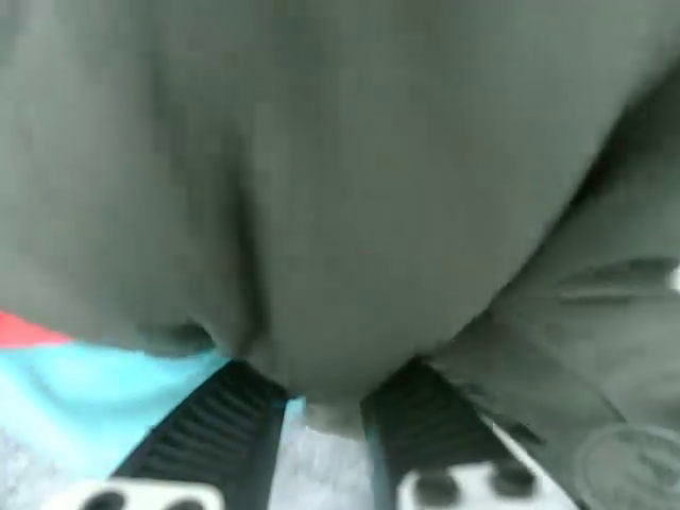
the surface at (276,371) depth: 4.7 inches
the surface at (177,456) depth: 3.3 inches
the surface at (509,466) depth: 3.1 inches
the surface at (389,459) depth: 3.3 inches
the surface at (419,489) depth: 2.9 inches
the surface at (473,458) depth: 3.2 inches
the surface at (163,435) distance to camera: 3.5 inches
